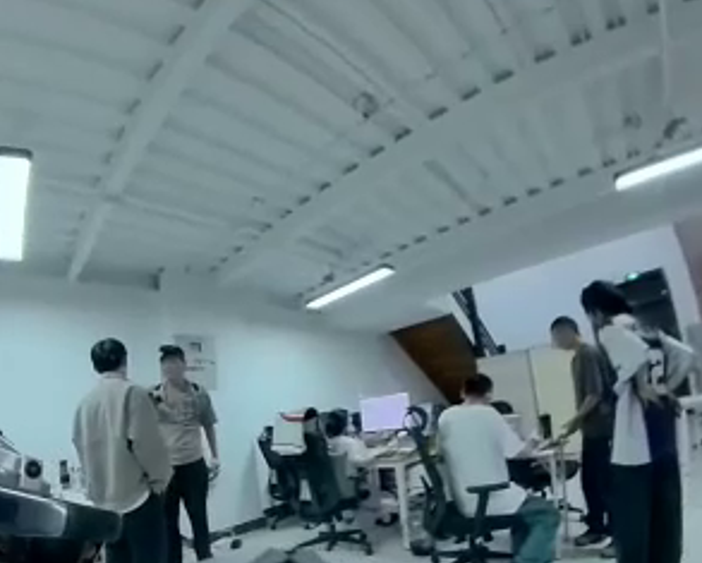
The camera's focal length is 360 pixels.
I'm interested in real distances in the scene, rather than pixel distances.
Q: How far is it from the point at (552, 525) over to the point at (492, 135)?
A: about 9 ft
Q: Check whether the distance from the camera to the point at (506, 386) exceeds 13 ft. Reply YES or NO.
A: YES
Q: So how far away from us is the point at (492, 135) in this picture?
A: about 9 ft
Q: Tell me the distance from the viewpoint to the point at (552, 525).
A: about 6 ft
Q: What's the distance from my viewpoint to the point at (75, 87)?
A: about 5 ft
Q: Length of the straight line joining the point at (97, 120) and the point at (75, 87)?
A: about 1 ft
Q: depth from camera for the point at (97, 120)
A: about 6 ft
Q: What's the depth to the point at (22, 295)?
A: about 8 ft
